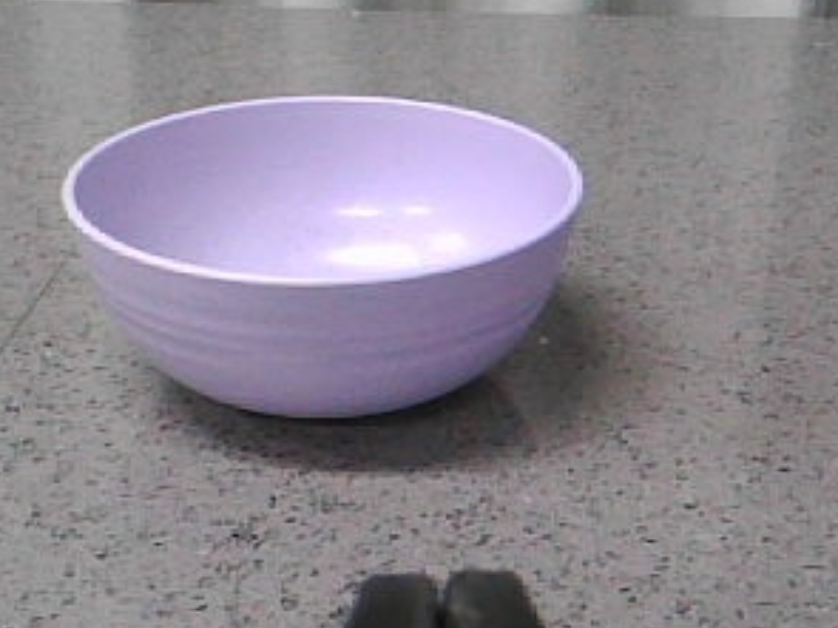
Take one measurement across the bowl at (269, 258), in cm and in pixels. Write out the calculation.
Physical size: about 11.3 cm
Endpoints: (86, 258), (561, 258)
Apparent size = 561 - 86 = 475 px
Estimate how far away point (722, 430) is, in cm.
36.9
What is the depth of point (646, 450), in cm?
36.0
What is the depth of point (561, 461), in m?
0.354
